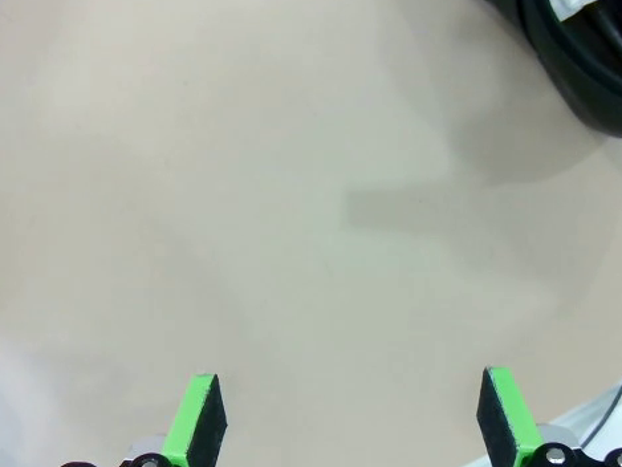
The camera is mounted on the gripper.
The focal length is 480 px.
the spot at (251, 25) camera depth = 31.9 centimetres
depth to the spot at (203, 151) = 34.4 centimetres
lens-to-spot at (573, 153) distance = 29.1 centimetres
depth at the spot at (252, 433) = 38.6 centimetres
